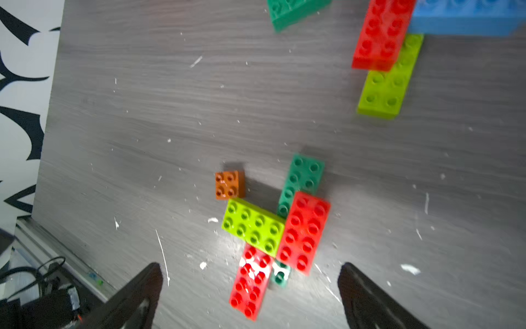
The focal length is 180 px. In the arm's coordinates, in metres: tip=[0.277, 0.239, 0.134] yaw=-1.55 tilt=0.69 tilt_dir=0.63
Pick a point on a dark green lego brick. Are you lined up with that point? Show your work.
Dark green lego brick: pixel (305, 172)
Going straight down, the gripper lands at: (291, 233)
Gap right in the picture ≈ 0.010 m
Gap up in the picture ≈ 0.053 m
Picture right, in the arm's axes = (cos(yaw), sin(yaw)) = (cos(-1.55), sin(-1.55)) = (0.021, -1.000)
Picture up, in the arm's axes = (-sin(yaw), cos(yaw)) = (1.000, 0.021)
Move = gap right * picture right + gap up * picture up = 0.010 * (0.021, -1.000) + 0.053 * (1.000, 0.021) = (0.053, -0.009) m
Target = tip + move = (0.277, 0.239) + (0.053, -0.009) = (0.330, 0.230) m
Distance to move = sqrt(0.053^2 + (-0.009)^2) = 0.054 m
Lined up (within 0.02 m)? 0.054 >= 0.02, so no
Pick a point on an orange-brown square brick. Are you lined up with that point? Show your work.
Orange-brown square brick: pixel (229, 181)
Going straight down, the gripper lands at: (291, 233)
Gap right in the picture ≈ -0.078 m
Gap up in the picture ≈ 0.044 m
Picture right, in the arm's axes = (cos(yaw), sin(yaw)) = (cos(-1.55), sin(-1.55)) = (0.021, -1.000)
Picture up, in the arm's axes = (-sin(yaw), cos(yaw)) = (1.000, 0.021)
Move = gap right * picture right + gap up * picture up = -0.078 * (0.021, -1.000) + 0.044 * (1.000, 0.021) = (0.042, 0.079) m
Target = tip + move = (0.277, 0.239) + (0.042, 0.079) = (0.319, 0.318) m
Distance to move = sqrt(0.042^2 + 0.079^2) = 0.089 m
Lined up (within 0.02 m)? 0.089 >= 0.02, so no
